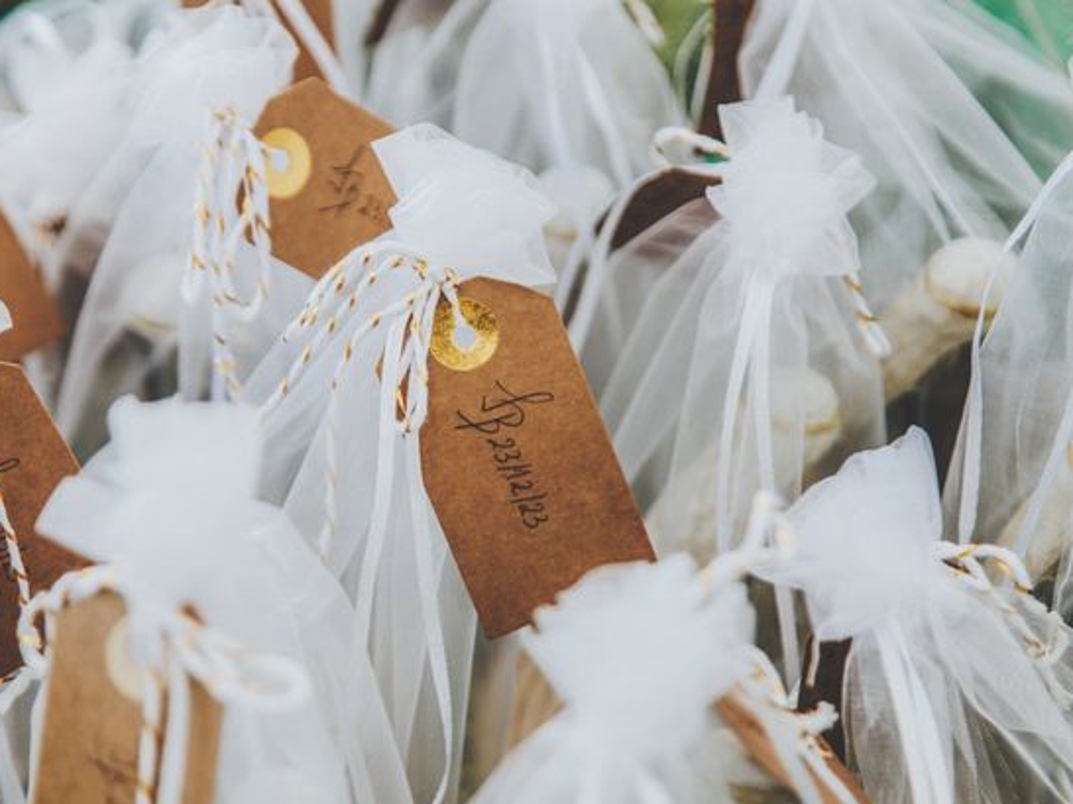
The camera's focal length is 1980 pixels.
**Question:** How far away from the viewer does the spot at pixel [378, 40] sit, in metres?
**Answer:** Around 0.553 metres.

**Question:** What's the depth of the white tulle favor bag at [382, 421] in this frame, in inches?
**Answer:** Around 16.7 inches.

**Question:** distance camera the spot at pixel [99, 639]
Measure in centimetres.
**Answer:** Around 36.0 centimetres.

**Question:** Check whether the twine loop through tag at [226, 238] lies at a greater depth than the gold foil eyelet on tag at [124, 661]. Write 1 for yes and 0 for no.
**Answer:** 1

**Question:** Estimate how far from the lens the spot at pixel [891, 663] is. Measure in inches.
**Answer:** Around 15.8 inches.

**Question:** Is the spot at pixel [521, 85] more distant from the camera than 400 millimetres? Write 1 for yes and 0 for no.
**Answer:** 1

